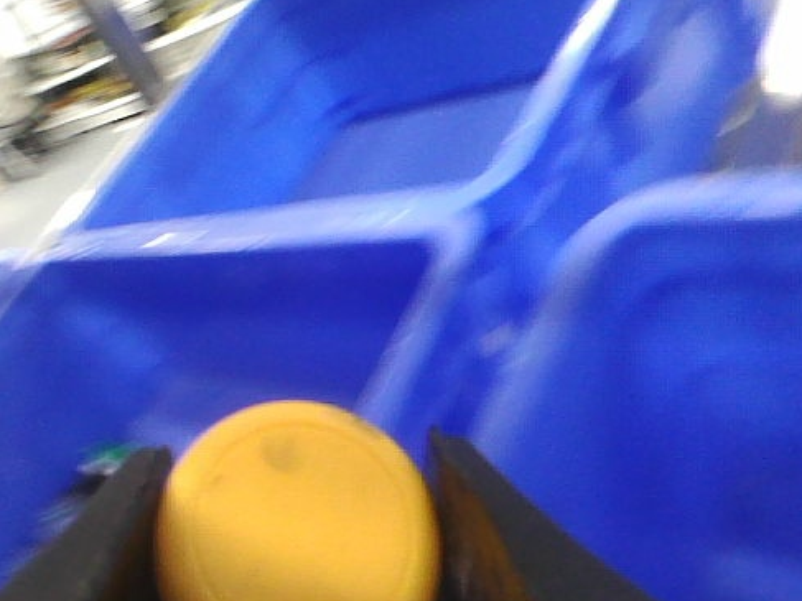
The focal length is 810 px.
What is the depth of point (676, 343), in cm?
31.3
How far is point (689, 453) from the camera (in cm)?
33.3
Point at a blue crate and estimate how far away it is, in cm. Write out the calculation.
Position in the image: (506, 53)
Endpoints: (201, 67), (751, 64)
Apparent size = sqrt((751 - 201)**2 + (67 - 64)**2) = 550 px
Real size ~ 44.2 cm
Distance = focal length * real size / apparent size = 810 * 44.2 / 550 = 65.1 cm
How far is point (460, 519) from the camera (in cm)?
9.7
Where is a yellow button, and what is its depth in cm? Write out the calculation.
Position in the image: (297, 529)
Endpoints: (157, 548), (438, 548)
Apparent size = 438 - 157 = 281 px
Real size ~ 3.5 cm
Distance = focal length * real size / apparent size = 810 * 3.5 / 281 = 10.1 cm
